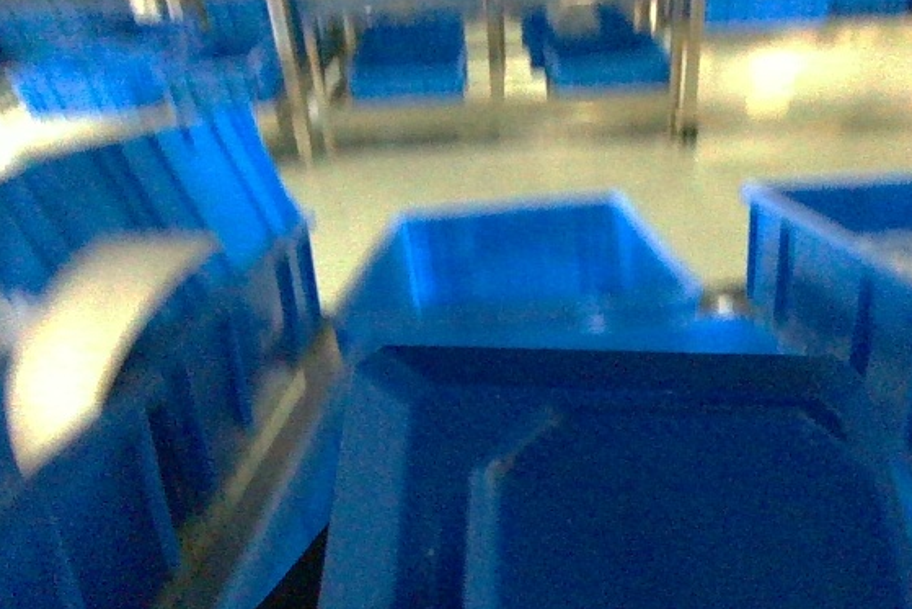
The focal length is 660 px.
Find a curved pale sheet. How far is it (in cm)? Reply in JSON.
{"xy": [97, 307], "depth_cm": 44.1}
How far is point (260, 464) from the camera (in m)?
0.609
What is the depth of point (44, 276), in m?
0.499
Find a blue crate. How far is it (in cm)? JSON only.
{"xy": [576, 266], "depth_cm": 92.5}
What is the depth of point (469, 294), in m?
0.944
